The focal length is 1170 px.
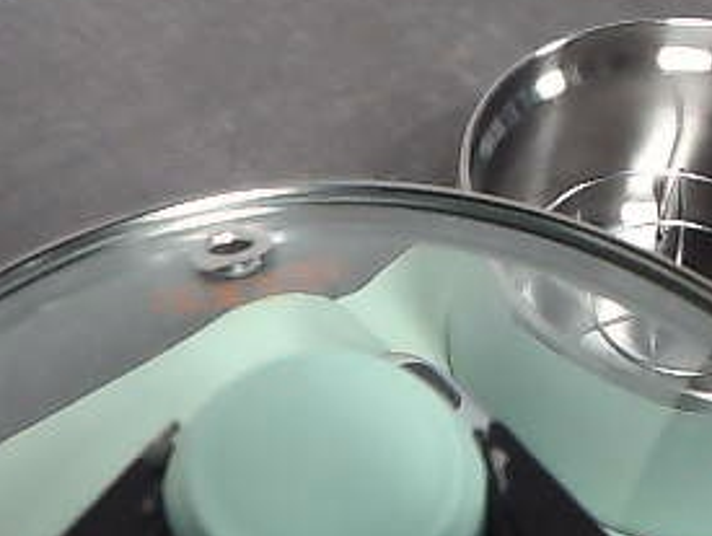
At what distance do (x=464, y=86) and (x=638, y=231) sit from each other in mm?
192

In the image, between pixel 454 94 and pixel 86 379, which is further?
pixel 454 94

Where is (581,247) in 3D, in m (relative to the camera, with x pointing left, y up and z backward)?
(-0.034, 0.003, -0.181)

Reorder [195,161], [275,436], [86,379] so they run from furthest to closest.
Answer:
[195,161]
[86,379]
[275,436]

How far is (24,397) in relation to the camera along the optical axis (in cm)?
17.1

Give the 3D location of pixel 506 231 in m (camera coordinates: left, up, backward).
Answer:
(-0.024, 0.006, -0.185)

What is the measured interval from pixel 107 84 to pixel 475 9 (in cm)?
20.3

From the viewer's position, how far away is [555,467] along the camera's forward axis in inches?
8.56

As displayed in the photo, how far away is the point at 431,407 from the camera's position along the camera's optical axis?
0.110 m

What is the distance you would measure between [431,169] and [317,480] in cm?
46.5

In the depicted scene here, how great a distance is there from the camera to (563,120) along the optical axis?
408 millimetres

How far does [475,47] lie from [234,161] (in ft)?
0.485

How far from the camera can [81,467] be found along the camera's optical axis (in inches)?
6.82

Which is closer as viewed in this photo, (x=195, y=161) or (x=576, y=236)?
(x=576, y=236)

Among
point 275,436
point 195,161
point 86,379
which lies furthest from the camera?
point 195,161

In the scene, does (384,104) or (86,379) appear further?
(384,104)

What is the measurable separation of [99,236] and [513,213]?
0.211ft

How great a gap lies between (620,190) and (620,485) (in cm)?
12.2

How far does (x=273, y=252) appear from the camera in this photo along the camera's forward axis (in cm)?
18.7

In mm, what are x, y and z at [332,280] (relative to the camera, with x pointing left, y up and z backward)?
(4, -2, -189)

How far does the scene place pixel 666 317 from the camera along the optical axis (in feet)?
0.578

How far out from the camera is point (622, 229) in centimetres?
43.1

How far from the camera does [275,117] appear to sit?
585mm
